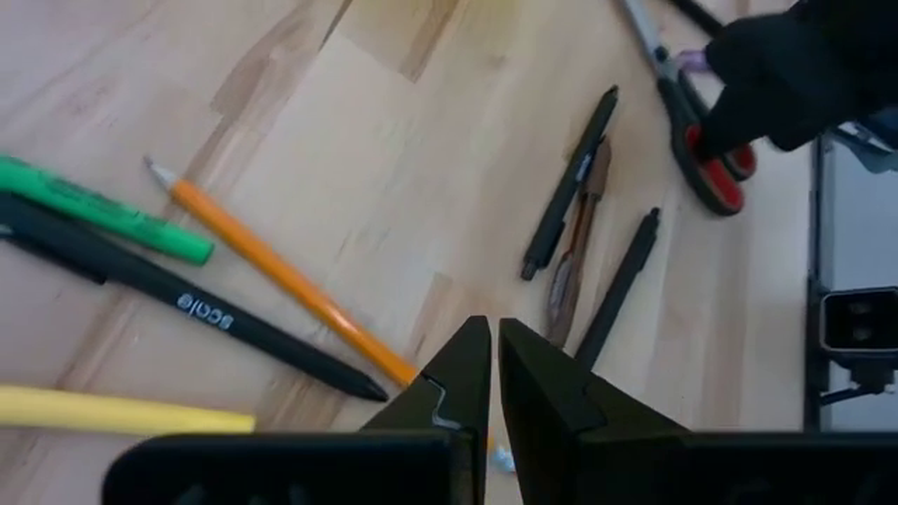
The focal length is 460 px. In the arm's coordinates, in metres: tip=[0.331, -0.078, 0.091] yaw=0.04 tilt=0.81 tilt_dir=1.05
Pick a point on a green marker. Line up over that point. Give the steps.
Green marker: at (25, 181)
Going straight down, the gripper lands at: (379, 362)
Gap right in the picture: about -0.116 m
Gap up in the picture: about 0.049 m
Picture right, in the arm's axes = (cos(yaw), sin(yaw)) = (cos(0.04), sin(0.04)) = (0.999, 0.040)
Picture up, in the arm's axes = (-sin(yaw), cos(yaw)) = (-0.040, 0.999)
Move = gap right * picture right + gap up * picture up = -0.116 * (0.999, 0.040) + 0.049 * (-0.040, 0.999) = (-0.118, 0.044) m
Target = tip + move = (0.331, -0.078) + (-0.118, 0.044) = (0.213, -0.034) m
Distance to move = sqrt((-0.118)^2 + 0.044^2) = 0.126 m
Already lined up (within 0.02 m)? 0.126 >= 0.02, so no
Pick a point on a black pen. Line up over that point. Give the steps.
Black pen: at (543, 243)
Going straight down, the gripper lands at: (379, 362)
Gap right in the picture: about 0.078 m
Gap up in the picture: about 0.060 m
Picture right, in the arm's axes = (cos(yaw), sin(yaw)) = (cos(0.04), sin(0.04)) = (0.999, 0.040)
Picture up, in the arm's axes = (-sin(yaw), cos(yaw)) = (-0.040, 0.999)
Move = gap right * picture right + gap up * picture up = 0.078 * (0.999, 0.040) + 0.060 * (-0.040, 0.999) = (0.076, 0.063) m
Target = tip + move = (0.331, -0.078) + (0.076, 0.063) = (0.407, -0.015) m
Distance to move = sqrt(0.076^2 + 0.063^2) = 0.099 m
Already lined up (within 0.02 m)? 0.099 >= 0.02, so no
